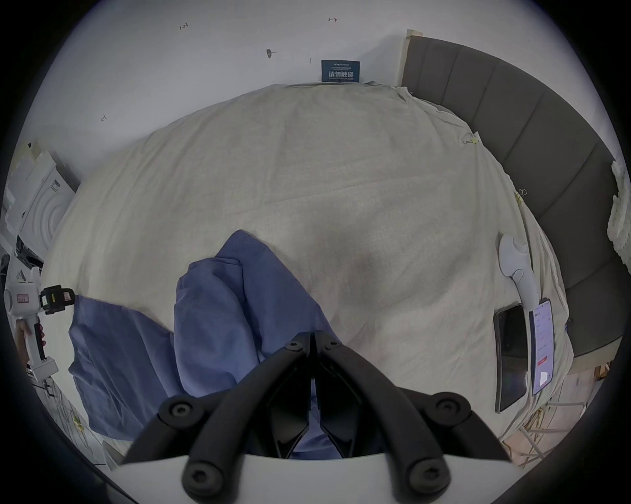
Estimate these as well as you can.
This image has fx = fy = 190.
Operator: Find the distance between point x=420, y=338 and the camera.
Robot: approximately 16.8 centimeters
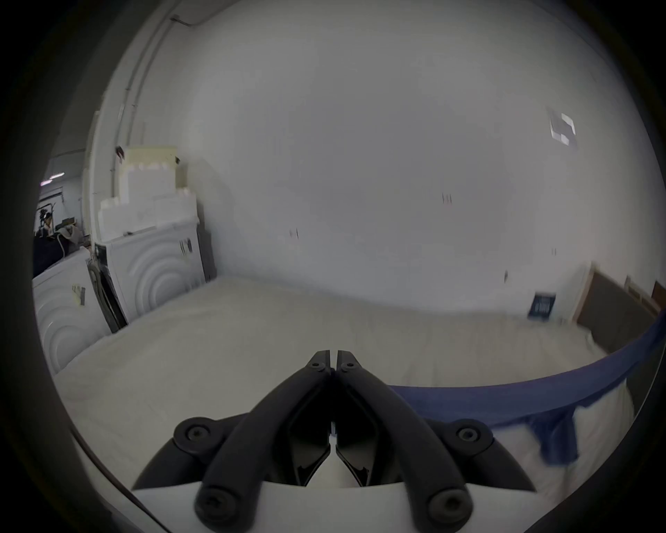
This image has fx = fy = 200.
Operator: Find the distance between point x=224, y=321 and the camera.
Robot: approximately 63.1 centimeters
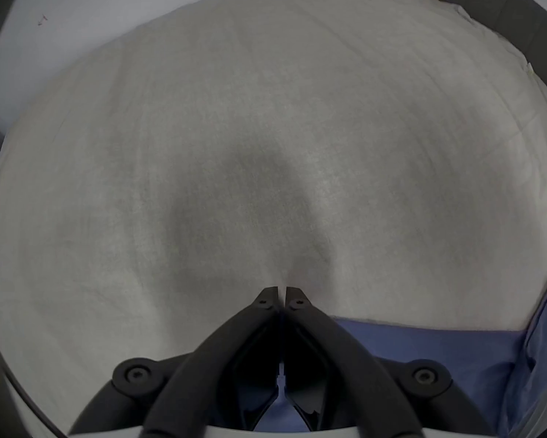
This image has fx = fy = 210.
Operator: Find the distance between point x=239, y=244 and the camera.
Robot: approximately 12.9 centimeters
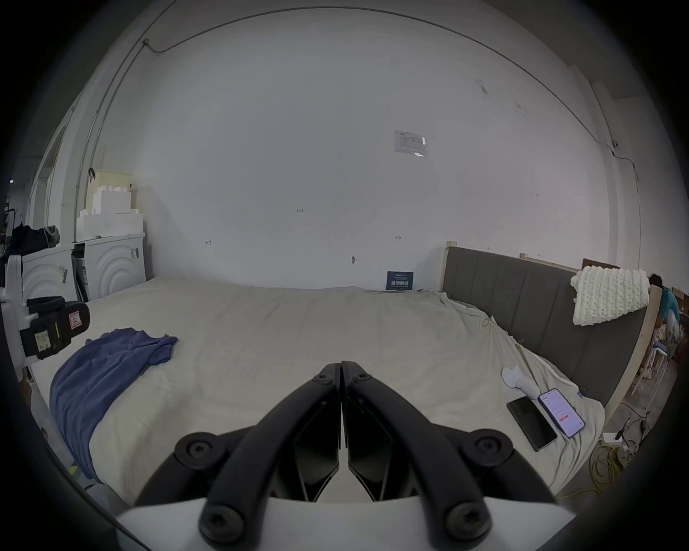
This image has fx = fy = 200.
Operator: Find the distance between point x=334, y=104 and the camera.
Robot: approximately 102.1 centimeters
